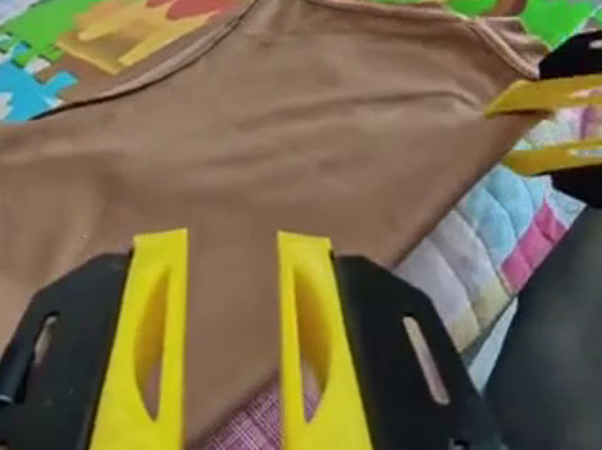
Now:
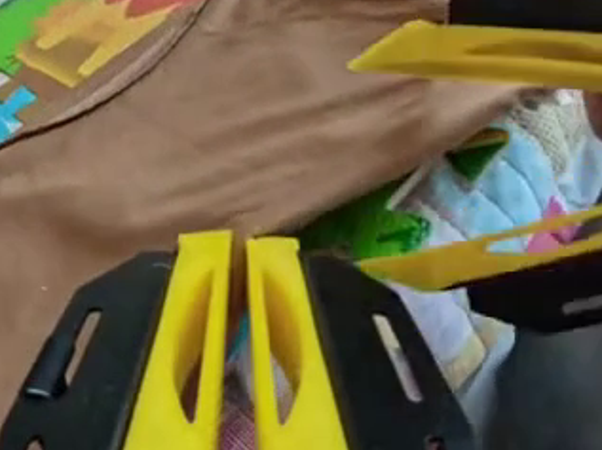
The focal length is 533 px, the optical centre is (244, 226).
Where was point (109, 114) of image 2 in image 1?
[154, 95]
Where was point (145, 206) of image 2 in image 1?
[187, 172]
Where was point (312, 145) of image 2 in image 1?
[341, 129]
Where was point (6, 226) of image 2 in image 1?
[53, 180]
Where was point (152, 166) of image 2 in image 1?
[196, 137]
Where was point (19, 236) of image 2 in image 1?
[66, 188]
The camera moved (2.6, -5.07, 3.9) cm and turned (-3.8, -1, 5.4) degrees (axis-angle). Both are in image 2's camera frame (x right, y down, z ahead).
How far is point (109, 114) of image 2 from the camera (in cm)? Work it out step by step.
Match in image 1: (154, 95)
Lens distortion: small
With the camera's turn undone = (154, 95) rotated by (3.8, 1, -5.4) degrees = (148, 66)
Parallax in y = 66 - 114 = -48 px
Pixels from centre = 66 - 226 = -160 px
Depth = (focal length · move down - pixels from centre · move ahead) / parallax = (533 · (-5.07) - (-160) · 3.9) / (-48) = (-2702.31 - (-624)) / (-48) = -2078.31 / (-48) = 43.3 cm
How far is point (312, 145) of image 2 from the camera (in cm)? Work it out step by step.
Match in image 1: (341, 129)
Lens distortion: small
With the camera's turn undone = (341, 129) rotated by (3.8, 1, -5.4) degrees = (341, 82)
Parallax in y = 82 - 145 = -63 px
Pixels from centre = 82 - 226 = -144 px
Depth = (focal length · move down - pixels from centre · move ahead) / parallax = (533 · (-5.07) - (-144) · 3.9) / (-63) = (-2702.31 - (-561.6)) / (-63) = -2140.71 / (-63) = 34.0 cm
